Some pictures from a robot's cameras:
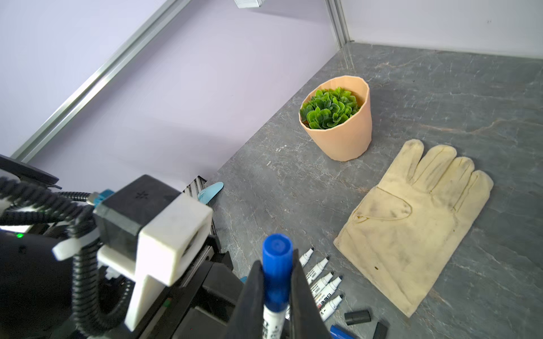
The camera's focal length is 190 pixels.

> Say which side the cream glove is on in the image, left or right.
Right.
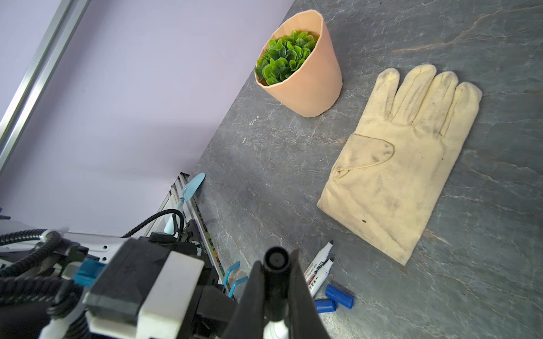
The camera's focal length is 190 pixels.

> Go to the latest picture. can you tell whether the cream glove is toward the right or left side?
Right.
